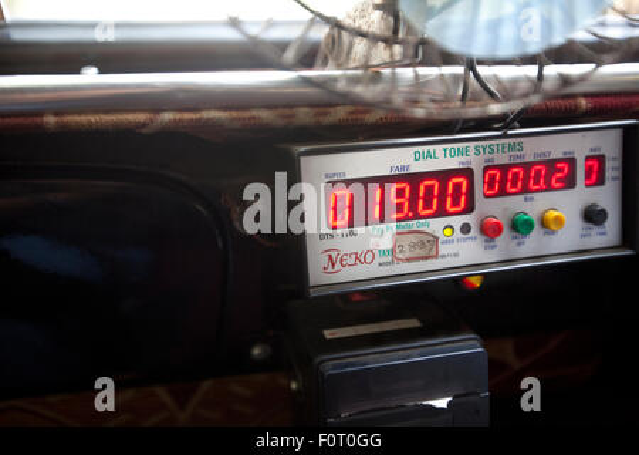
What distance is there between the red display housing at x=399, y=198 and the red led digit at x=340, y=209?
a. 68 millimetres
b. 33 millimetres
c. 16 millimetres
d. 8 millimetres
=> b
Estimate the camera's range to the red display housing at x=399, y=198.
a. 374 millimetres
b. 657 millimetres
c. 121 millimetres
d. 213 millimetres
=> a
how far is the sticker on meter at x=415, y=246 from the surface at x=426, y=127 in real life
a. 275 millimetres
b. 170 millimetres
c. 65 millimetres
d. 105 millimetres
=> c
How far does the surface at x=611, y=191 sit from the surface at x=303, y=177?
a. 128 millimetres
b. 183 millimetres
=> b
